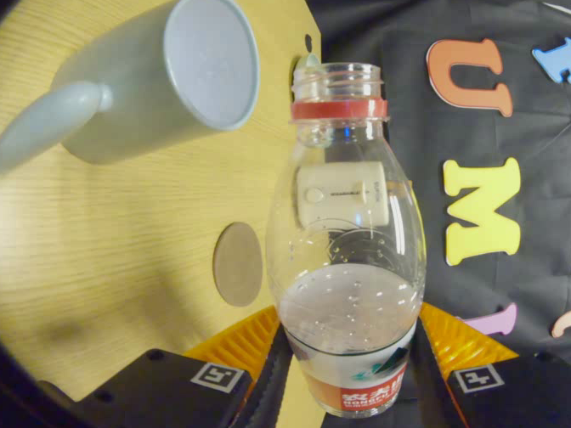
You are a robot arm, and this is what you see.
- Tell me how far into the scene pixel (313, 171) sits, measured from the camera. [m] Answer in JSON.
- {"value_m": 0.090}
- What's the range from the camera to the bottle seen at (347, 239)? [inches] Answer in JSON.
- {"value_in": 3.5}
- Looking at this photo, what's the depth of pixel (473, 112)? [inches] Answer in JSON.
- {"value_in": 26.8}
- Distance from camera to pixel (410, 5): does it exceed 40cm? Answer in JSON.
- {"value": true}
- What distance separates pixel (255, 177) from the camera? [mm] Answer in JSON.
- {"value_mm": 423}
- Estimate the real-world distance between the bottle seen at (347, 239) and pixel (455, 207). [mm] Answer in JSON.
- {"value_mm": 799}
